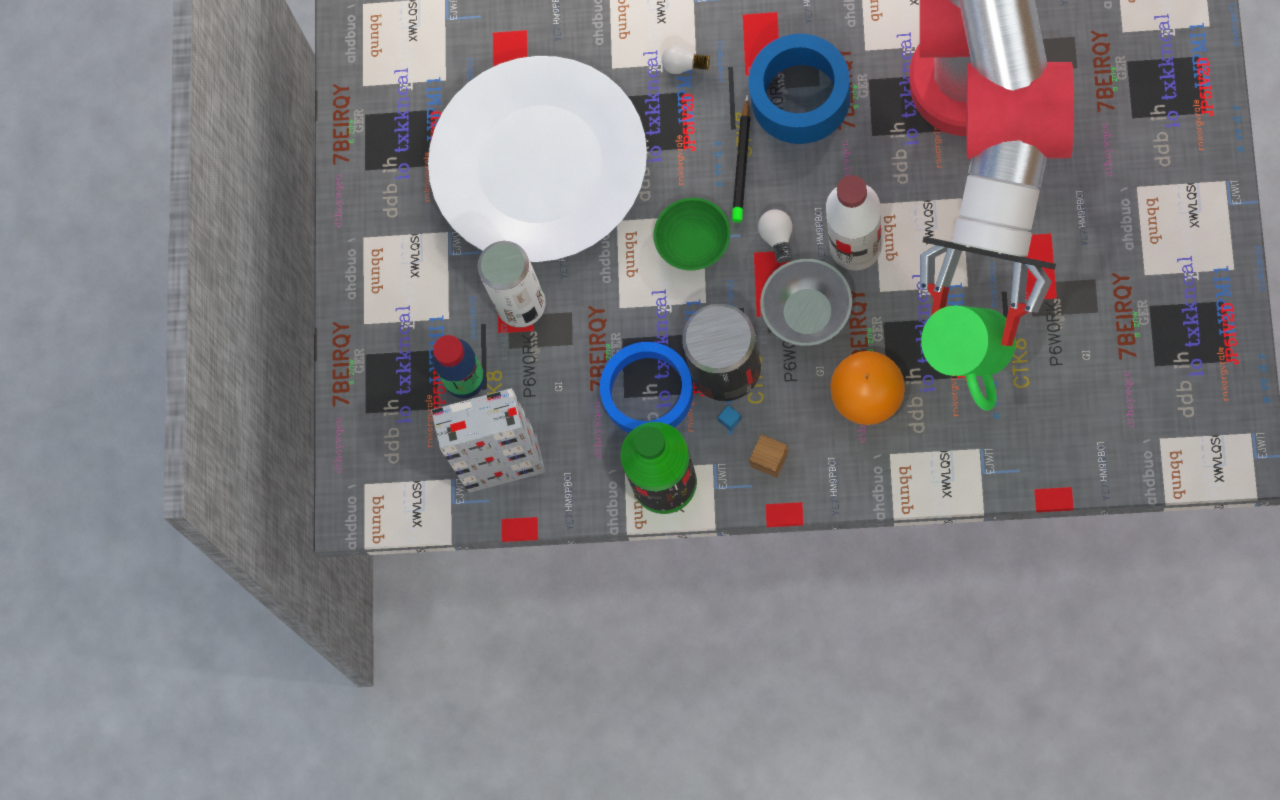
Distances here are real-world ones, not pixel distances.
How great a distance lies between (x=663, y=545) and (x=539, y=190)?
0.76 metres

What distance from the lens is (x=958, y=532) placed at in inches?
136.11

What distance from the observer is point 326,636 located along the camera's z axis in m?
3.21

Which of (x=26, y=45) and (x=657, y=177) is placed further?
(x=26, y=45)

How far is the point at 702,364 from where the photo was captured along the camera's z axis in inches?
105.62

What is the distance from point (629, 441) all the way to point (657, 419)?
0.378 feet

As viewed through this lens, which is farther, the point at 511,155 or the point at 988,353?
the point at 511,155

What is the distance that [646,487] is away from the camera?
2.65 m

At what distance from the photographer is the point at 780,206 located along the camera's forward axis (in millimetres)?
2839

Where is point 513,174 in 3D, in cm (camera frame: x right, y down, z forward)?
(-13.7, -24.4, 287.6)

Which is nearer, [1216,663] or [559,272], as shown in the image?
[559,272]

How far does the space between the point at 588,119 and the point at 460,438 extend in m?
0.45

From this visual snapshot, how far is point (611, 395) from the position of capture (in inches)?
109.81

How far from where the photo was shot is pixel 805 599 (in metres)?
3.45

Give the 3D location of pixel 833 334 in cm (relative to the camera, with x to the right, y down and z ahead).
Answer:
(20.1, -6.8, 275.6)

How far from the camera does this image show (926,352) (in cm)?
261.7

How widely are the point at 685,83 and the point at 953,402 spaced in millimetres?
462
